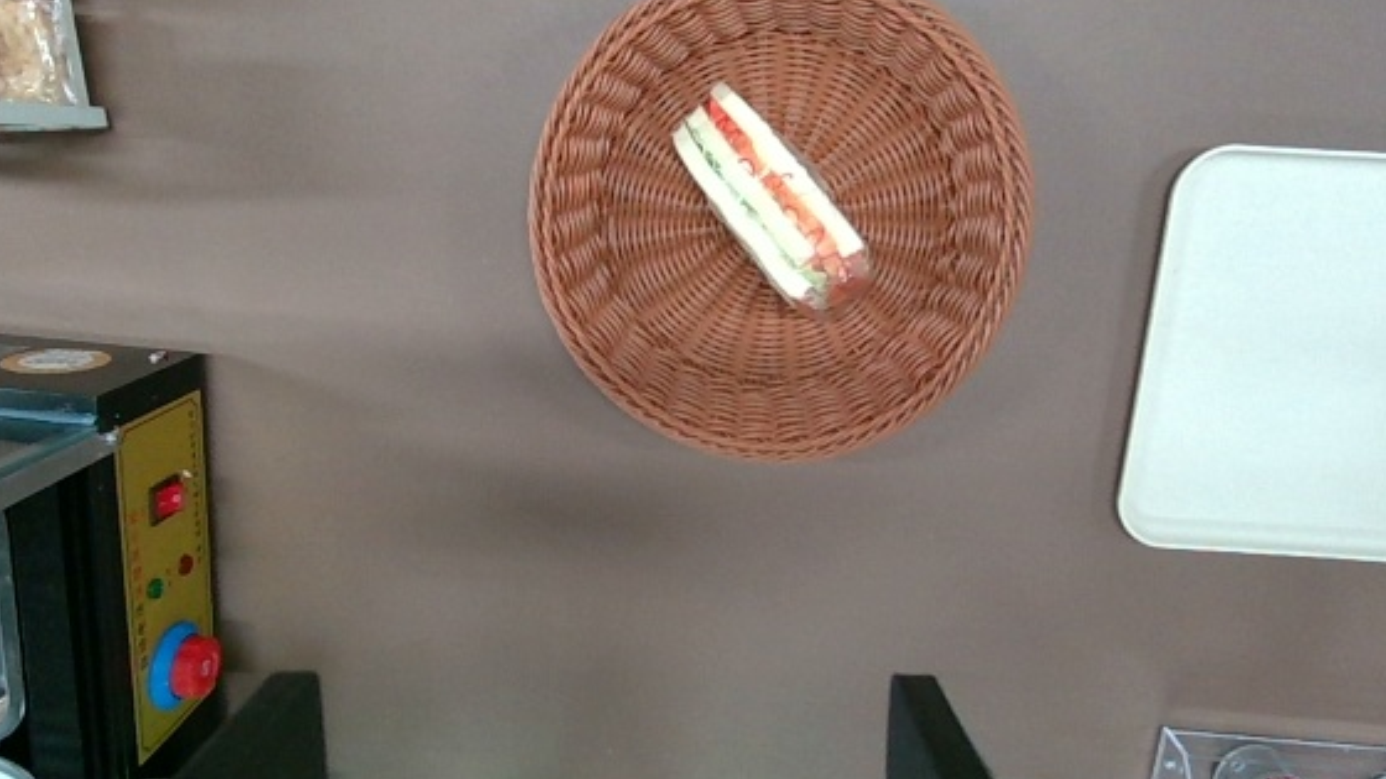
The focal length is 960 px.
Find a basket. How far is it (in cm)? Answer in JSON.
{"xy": [632, 295], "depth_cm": 62.0}
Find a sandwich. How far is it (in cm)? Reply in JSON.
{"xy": [770, 196], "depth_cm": 51.8}
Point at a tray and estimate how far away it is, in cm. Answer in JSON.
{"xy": [1310, 357], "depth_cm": 61.6}
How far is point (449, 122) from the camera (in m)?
0.613
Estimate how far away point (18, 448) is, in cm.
55.0
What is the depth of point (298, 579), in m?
0.701
